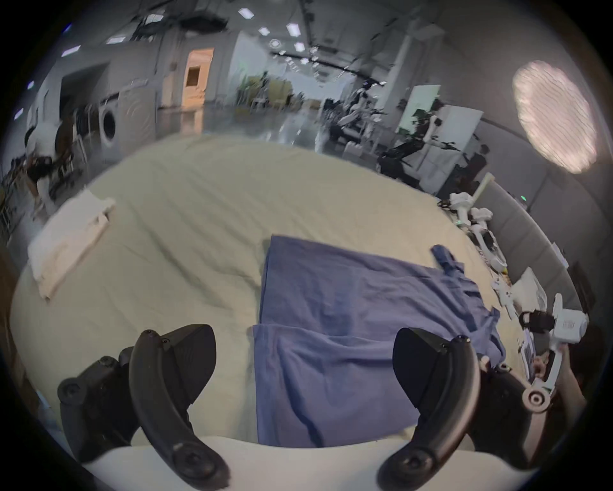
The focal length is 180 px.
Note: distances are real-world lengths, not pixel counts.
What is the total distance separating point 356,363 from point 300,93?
7419mm

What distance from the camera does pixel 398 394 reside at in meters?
0.18

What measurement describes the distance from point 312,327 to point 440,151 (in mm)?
3495

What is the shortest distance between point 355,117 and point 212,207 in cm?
392.2

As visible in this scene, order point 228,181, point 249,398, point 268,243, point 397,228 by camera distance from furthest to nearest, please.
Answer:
point 397,228 > point 228,181 > point 268,243 > point 249,398

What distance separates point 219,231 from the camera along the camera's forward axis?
307mm

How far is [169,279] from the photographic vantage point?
0.22 meters

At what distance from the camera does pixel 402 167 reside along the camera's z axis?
2191 millimetres

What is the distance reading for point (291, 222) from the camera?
1.235 ft

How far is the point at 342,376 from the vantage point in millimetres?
193

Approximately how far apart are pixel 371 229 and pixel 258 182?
326 millimetres

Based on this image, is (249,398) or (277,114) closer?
(249,398)

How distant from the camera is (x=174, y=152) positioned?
1.657ft

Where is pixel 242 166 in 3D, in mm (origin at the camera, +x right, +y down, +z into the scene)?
(-202, -252, 512)

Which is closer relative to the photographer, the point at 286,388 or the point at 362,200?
the point at 286,388

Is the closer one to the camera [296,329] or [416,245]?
[296,329]

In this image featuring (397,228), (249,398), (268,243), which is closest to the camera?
(249,398)

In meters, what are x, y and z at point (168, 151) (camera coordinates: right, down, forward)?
(-0.540, -0.371, 0.505)

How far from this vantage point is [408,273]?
1.206 ft

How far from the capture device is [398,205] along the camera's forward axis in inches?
25.02

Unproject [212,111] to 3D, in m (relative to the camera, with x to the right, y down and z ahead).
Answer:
(-2.696, -3.843, 3.752)

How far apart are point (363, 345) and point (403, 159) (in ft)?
9.87

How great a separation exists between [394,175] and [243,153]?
7.756ft
